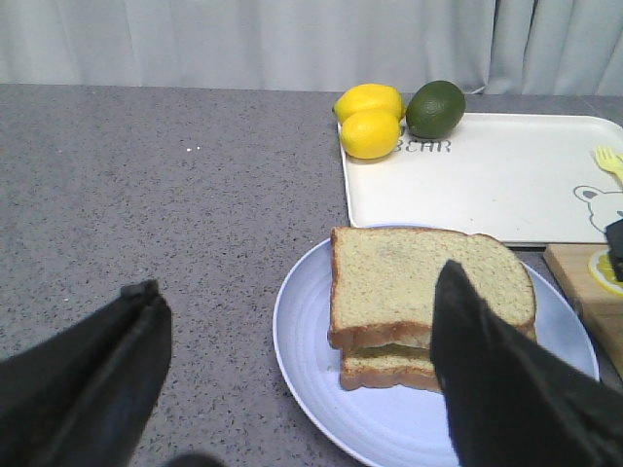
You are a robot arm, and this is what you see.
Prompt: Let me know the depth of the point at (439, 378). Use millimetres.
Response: 109

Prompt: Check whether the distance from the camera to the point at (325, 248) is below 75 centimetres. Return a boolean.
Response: True

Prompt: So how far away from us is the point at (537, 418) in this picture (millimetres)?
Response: 74

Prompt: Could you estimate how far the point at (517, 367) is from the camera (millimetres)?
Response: 80

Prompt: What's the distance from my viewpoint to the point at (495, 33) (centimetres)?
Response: 69.0

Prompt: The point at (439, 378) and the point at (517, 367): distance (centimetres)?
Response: 3.2

